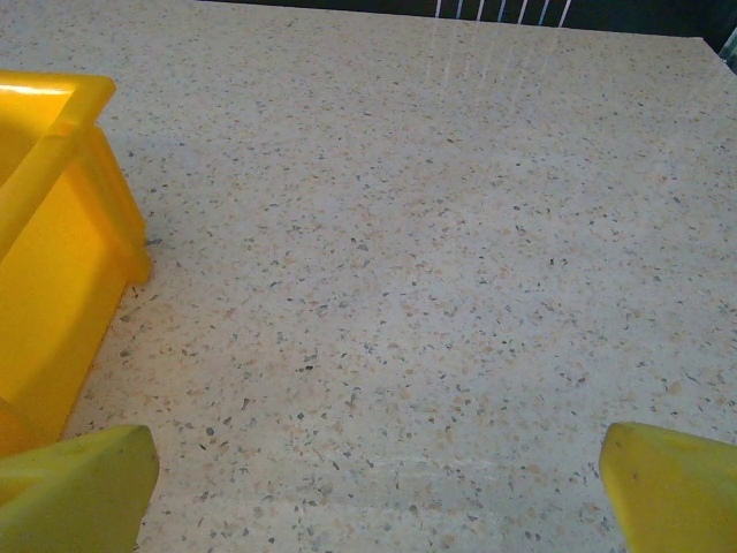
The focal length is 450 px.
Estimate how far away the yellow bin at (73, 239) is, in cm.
16.4
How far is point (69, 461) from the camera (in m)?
0.074
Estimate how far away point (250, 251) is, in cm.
21.8
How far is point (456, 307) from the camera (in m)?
0.204
